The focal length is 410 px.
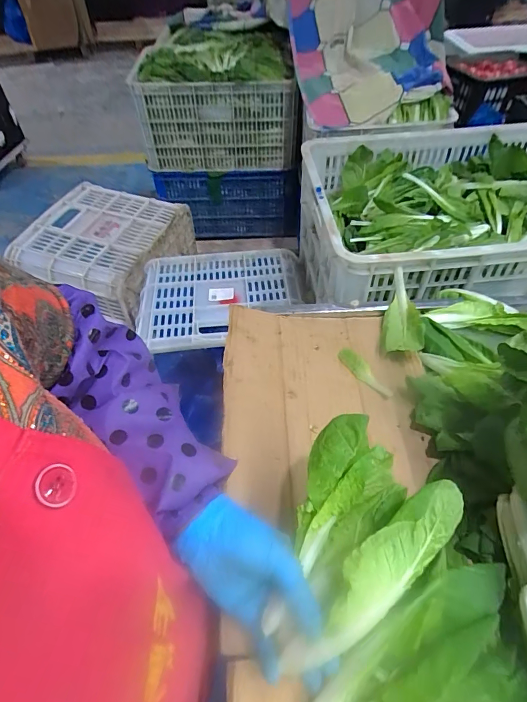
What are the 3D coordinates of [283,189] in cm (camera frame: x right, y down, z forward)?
(7.9, -63.8, 161.6)

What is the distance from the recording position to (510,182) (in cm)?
79.6

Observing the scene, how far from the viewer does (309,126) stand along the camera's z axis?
45.17 inches

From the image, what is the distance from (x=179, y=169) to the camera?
1492 mm

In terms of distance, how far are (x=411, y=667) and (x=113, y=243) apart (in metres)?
1.02

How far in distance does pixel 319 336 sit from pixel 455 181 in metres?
0.50

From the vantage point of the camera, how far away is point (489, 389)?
1.558ft

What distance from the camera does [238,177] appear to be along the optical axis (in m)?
1.54

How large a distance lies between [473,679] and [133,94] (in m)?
1.55

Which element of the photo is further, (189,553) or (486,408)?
(486,408)

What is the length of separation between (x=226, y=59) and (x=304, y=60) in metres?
0.24

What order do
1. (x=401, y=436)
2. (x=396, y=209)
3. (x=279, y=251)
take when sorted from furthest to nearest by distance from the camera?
(x=279, y=251) > (x=396, y=209) > (x=401, y=436)

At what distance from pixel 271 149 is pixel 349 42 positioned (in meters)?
0.39

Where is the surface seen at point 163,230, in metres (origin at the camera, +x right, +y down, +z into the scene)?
(-0.269, -0.326, 1.102)

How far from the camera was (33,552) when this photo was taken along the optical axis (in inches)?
6.77

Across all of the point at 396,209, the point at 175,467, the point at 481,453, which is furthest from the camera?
the point at 396,209

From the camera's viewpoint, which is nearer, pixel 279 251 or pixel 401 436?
pixel 401 436

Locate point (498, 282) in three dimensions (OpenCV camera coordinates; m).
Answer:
(0.416, -0.121, 0.723)

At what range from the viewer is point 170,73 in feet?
4.11

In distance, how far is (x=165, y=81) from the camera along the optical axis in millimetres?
1241

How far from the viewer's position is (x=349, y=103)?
1130 millimetres

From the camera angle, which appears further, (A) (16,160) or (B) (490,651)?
(A) (16,160)

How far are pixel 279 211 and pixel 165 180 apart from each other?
467 millimetres
